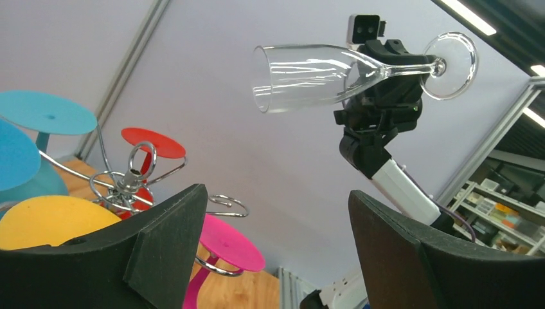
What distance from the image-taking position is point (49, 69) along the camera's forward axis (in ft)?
1.90

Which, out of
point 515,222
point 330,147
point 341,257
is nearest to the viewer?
point 330,147

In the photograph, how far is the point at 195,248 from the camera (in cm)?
13.1

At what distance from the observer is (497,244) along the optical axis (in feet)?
12.69

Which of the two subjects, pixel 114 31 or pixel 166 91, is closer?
pixel 114 31

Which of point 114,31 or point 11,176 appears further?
point 114,31

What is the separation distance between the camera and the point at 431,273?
0.223 feet

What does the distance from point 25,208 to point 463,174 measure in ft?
3.23

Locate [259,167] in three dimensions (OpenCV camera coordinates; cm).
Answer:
(-5.6, 3.0, 86.8)

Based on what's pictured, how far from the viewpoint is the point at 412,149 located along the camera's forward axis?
838 millimetres

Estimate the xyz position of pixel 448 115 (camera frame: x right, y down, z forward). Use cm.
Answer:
(50.7, -12.4, 81.3)

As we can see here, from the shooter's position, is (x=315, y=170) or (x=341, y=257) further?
(x=341, y=257)

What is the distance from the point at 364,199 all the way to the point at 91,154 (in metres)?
0.96

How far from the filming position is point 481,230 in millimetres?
4036

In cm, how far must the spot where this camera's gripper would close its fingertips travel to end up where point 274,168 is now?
71.9

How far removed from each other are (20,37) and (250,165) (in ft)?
1.92

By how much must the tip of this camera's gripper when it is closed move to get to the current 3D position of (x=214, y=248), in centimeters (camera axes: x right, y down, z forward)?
(-4.4, 4.6, 4.8)

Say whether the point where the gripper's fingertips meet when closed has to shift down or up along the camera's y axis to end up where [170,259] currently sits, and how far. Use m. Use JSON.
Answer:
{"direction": "down", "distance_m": 0.019}

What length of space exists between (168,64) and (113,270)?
0.84 metres

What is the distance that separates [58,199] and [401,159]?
2.800 feet

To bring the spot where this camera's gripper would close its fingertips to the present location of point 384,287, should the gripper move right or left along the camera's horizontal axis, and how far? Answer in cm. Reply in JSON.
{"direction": "right", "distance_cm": 3.8}

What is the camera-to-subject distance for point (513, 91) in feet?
2.60

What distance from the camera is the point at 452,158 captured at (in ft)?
2.76

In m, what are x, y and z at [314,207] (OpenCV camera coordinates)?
(0.120, 0.161, 0.893)

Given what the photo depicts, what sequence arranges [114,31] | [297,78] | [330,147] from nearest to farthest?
[297,78], [114,31], [330,147]

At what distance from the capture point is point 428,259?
2.73 inches

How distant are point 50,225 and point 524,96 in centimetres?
105.6
